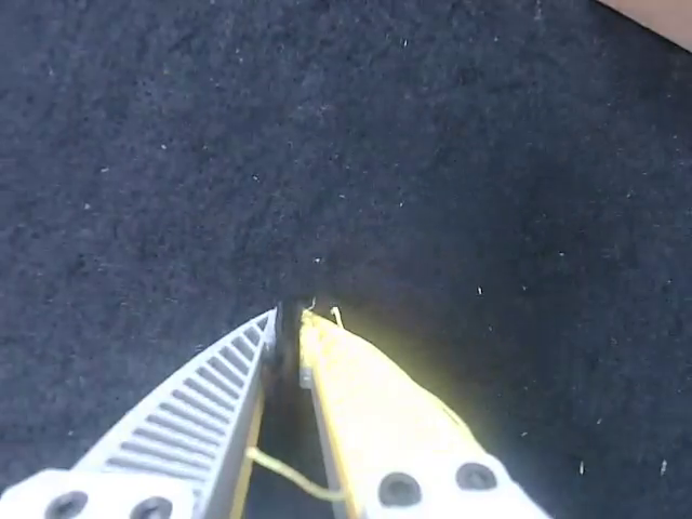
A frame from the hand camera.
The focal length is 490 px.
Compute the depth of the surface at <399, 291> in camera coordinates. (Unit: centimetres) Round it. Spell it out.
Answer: Fourteen centimetres.
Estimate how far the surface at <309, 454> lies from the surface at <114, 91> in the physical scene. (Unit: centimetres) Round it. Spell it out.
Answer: Eleven centimetres.
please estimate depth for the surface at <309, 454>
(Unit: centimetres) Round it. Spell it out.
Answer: Twelve centimetres.
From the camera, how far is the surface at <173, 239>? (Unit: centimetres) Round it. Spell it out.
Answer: Thirteen centimetres.
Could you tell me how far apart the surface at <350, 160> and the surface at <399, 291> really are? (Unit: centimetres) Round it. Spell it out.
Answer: Four centimetres.
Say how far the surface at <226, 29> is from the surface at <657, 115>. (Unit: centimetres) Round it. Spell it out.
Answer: Thirteen centimetres.
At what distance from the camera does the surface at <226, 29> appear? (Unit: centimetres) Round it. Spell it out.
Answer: Fourteen centimetres.
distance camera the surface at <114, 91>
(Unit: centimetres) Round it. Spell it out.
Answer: Thirteen centimetres.
